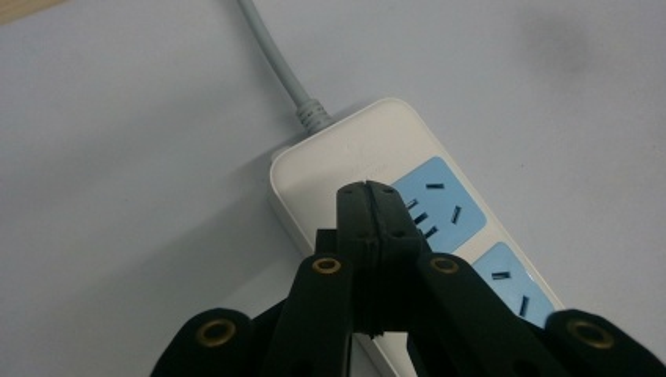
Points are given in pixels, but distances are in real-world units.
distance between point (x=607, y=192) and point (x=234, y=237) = 200 mm
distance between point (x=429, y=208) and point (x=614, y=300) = 120 mm
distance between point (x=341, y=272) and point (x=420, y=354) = 24 mm
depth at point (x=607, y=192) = 188 mm
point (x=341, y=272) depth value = 69 mm
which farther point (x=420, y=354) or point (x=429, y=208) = point (x=429, y=208)
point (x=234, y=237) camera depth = 146 mm
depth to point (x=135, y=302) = 132 mm
